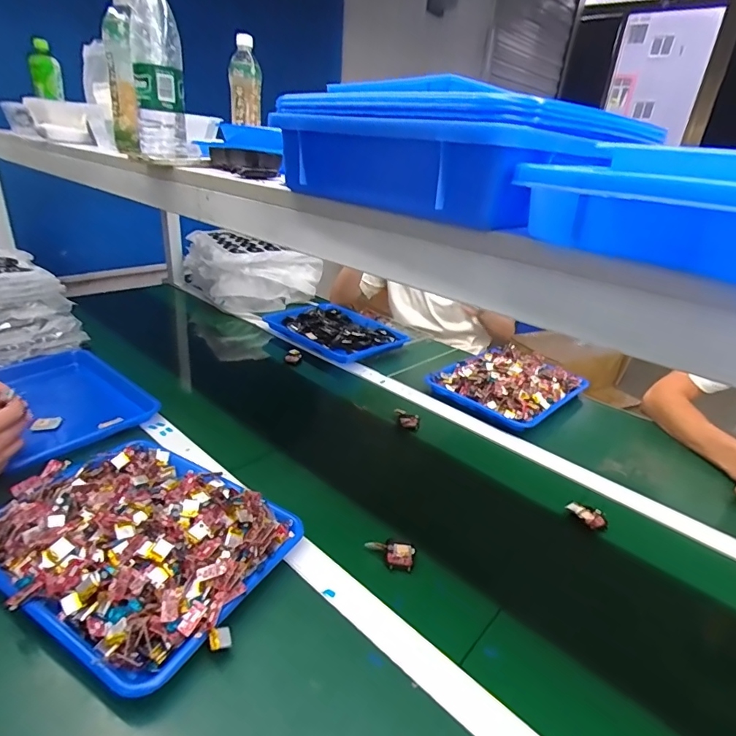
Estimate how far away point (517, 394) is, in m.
0.97
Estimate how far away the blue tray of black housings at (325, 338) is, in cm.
122.5
